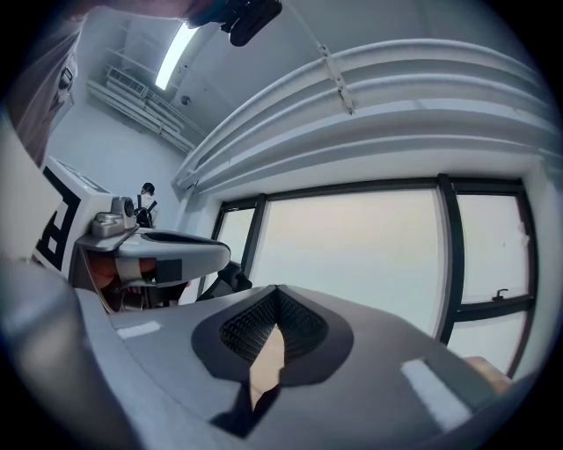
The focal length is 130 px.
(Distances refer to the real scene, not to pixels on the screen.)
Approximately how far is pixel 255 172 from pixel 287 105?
0.721m

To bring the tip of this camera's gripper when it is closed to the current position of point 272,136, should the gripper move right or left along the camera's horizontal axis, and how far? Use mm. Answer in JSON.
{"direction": "left", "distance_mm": 50}

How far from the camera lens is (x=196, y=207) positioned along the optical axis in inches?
81.12

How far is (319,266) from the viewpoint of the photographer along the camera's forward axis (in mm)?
968

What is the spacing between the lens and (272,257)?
49.81 inches

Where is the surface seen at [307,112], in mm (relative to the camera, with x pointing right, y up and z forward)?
(174, 684, 683)

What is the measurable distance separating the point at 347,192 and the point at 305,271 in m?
0.722

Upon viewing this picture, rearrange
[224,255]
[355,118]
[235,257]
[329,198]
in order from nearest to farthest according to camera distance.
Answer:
[224,255] < [355,118] < [329,198] < [235,257]

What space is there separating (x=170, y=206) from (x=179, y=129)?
148.1cm

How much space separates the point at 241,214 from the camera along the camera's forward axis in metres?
1.736

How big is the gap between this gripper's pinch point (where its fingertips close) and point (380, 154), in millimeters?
899

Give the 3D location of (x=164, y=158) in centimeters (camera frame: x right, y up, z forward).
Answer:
(-222.1, 121.9, 195.6)

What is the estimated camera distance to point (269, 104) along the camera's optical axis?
66.9 centimetres

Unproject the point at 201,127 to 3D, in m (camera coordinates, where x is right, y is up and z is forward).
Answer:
(-1.528, 1.823, 2.046)

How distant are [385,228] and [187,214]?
2.809m

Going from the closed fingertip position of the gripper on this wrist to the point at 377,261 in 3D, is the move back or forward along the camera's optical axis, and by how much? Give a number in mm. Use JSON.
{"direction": "forward", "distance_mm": 636}

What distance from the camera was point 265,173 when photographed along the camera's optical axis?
1.204m

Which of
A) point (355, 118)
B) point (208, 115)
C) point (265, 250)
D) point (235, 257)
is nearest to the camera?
point (355, 118)

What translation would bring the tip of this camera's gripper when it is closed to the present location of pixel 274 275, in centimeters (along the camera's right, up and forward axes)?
(-3.7, -44.7, 106.7)

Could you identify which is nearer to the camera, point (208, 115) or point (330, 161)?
point (330, 161)

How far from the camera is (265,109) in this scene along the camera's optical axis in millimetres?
790

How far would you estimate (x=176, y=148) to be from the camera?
2.089 metres

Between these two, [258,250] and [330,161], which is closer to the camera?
[330,161]

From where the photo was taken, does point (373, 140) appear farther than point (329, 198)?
No

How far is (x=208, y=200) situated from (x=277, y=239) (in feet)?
4.390

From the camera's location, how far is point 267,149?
1128 millimetres

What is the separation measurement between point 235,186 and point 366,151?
1314 millimetres
